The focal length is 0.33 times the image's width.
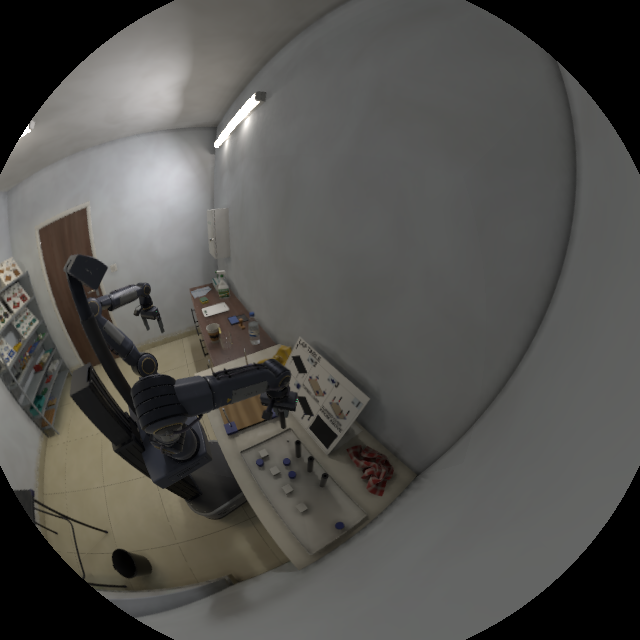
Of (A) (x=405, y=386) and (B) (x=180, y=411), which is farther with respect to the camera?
(A) (x=405, y=386)

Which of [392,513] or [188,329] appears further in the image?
[188,329]

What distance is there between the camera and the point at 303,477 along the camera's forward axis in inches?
24.16

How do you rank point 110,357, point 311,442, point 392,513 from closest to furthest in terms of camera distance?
1. point 392,513
2. point 110,357
3. point 311,442

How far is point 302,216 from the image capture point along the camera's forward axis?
773 mm

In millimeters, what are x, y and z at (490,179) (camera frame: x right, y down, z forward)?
(333, -275, 252)

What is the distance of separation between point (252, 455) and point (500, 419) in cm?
79.1

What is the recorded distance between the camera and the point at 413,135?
0.333 m

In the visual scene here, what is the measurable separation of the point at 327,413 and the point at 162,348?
263.1 cm

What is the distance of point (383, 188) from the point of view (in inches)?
18.21

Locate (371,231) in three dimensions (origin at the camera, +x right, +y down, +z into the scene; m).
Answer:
(0.143, -0.246, 0.543)

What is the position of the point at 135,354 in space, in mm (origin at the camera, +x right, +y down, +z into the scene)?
(-750, 140, 623)

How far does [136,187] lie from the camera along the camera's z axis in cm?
134.1

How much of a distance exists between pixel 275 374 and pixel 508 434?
0.486 meters

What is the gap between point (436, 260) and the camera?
0.419 meters

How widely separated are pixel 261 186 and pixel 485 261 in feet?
3.678

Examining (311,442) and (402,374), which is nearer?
(402,374)

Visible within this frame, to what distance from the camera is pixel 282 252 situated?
97.7cm

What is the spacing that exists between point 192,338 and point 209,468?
1.984 meters

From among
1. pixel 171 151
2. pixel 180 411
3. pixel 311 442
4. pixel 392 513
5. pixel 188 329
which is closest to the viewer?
pixel 180 411

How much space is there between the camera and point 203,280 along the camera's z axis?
240.0cm

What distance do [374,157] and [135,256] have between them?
259.6cm

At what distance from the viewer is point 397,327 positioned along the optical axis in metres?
0.566
